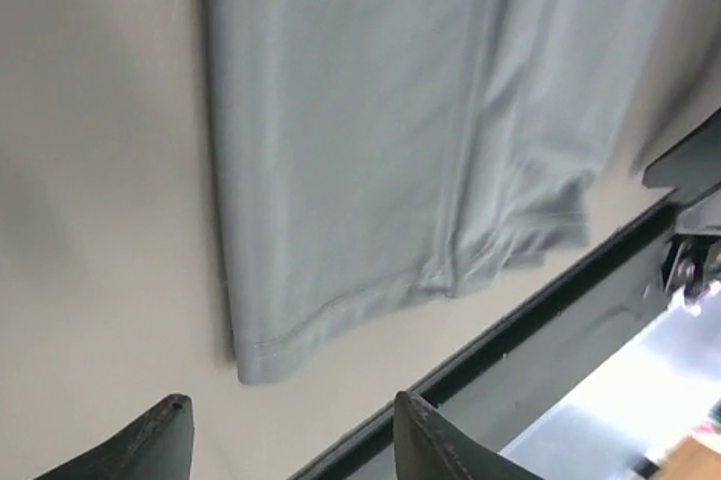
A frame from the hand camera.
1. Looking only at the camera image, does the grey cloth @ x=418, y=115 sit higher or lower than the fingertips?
higher
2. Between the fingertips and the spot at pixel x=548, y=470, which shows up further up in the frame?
the fingertips
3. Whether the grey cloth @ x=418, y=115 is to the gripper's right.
yes
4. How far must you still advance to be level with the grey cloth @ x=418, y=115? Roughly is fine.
13 cm
